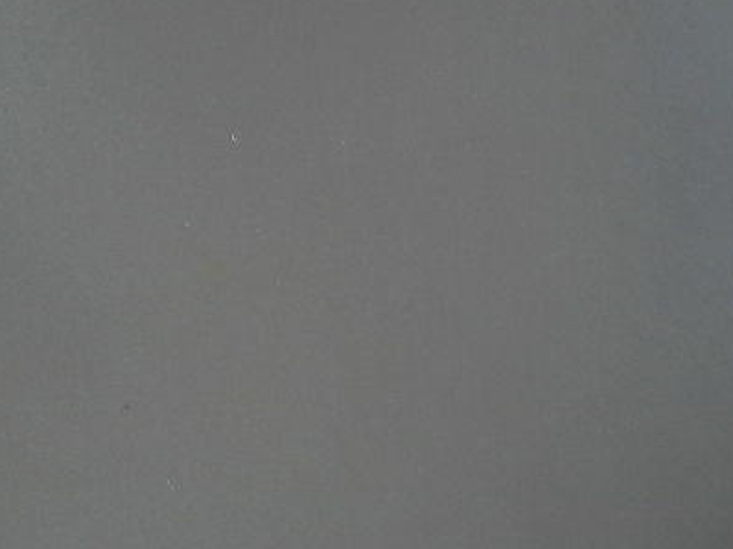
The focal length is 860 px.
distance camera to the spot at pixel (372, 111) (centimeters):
37.0
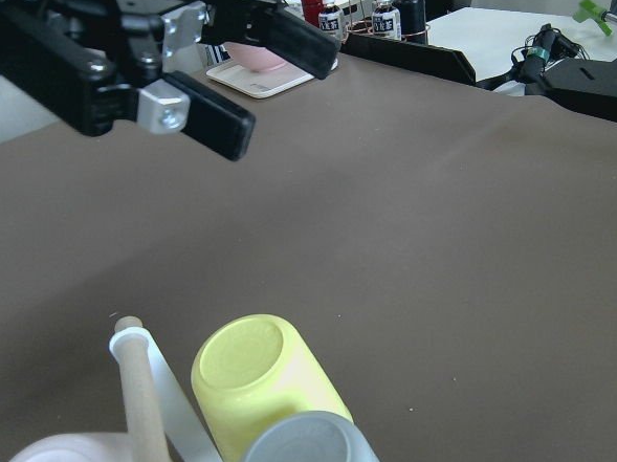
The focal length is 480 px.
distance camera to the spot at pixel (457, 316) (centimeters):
43.5
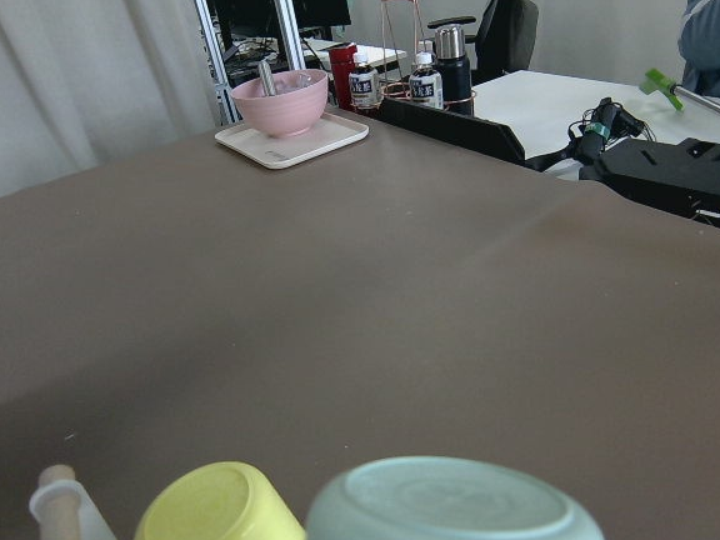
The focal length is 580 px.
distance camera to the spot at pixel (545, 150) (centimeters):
113.1
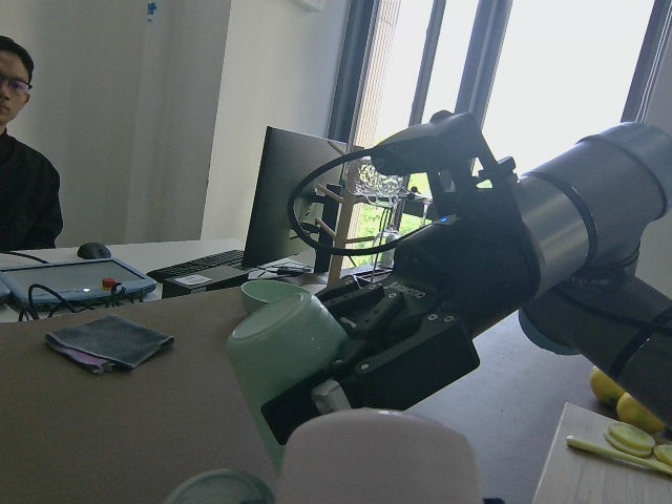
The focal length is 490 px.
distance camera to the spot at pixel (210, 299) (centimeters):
93.8
